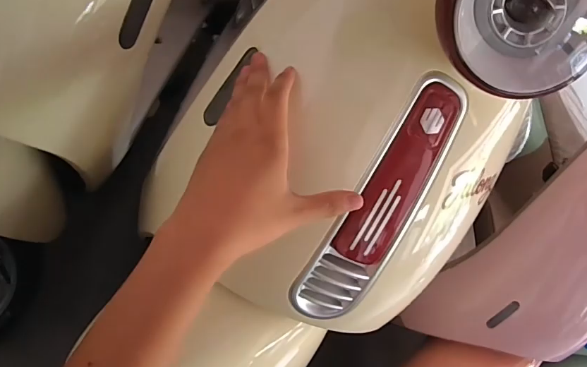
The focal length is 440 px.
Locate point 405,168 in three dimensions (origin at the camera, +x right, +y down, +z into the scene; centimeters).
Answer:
(10.7, -1.4, 40.5)

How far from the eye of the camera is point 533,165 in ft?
4.068

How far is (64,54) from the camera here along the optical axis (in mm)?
411

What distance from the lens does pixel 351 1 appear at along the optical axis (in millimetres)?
438

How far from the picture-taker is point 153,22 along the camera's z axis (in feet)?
1.479

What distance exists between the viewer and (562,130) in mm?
1208

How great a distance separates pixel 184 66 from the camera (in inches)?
43.53

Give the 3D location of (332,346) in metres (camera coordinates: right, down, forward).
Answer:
(0.084, 0.399, 1.011)

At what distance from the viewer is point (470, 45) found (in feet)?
1.530

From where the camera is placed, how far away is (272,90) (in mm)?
360

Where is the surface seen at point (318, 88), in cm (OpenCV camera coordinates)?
(2.6, -10.2, 46.3)

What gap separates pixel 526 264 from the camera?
67.8 centimetres

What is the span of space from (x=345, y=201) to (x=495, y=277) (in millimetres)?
494
